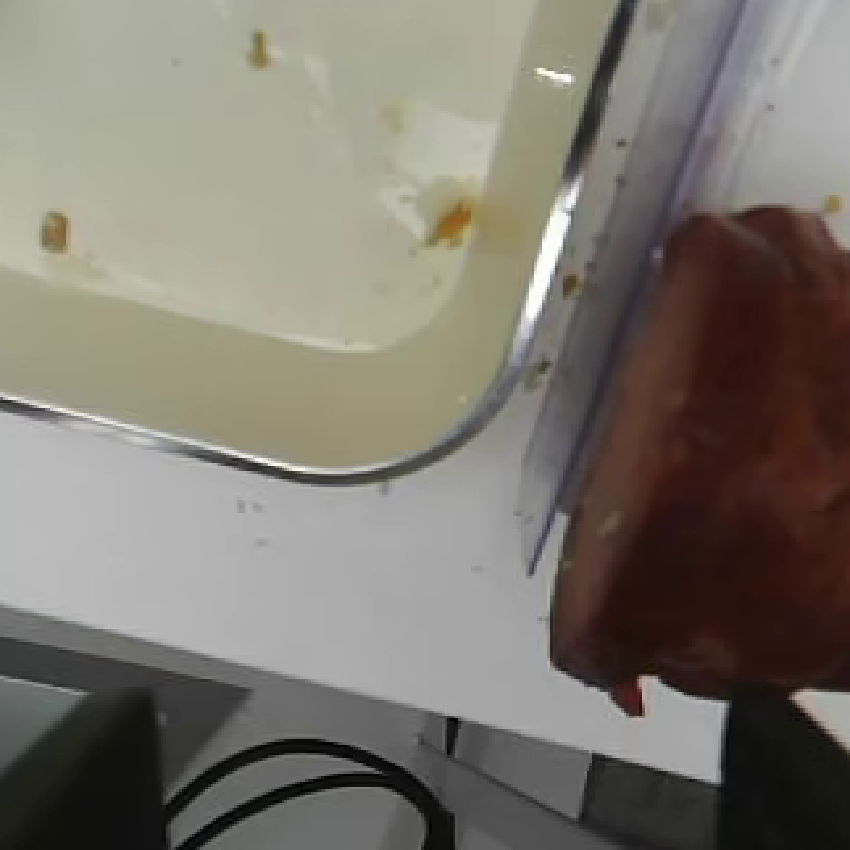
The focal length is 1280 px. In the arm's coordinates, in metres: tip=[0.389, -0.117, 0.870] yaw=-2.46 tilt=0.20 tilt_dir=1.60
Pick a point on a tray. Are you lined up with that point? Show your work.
Tray: at (256, 438)
Spot straight below the gripper: (504, 401)
Gap right in the picture ≈ -0.037 m
Gap up in the picture ≈ -0.010 m
Picture right, in the arm's axes = (cos(yaw), sin(yaw)) = (cos(-2.46), sin(-2.46)) = (-0.777, -0.630)
Picture up, in the arm's axes = (-sin(yaw), cos(yaw)) = (0.630, -0.777)
Move = gap right · picture right + gap up · picture up = -0.037 · (-0.777, -0.630) + (-0.010) · (0.630, -0.777) = (0.022, 0.031) m
New position = tip + move = (0.389, -0.117) + (0.022, 0.031) = (0.411, -0.086) m
Distance to move = √(0.022² + 0.031²) = 0.038 m
Lined up (within 0.02 m)? 0.038 ≥ 0.02, so no
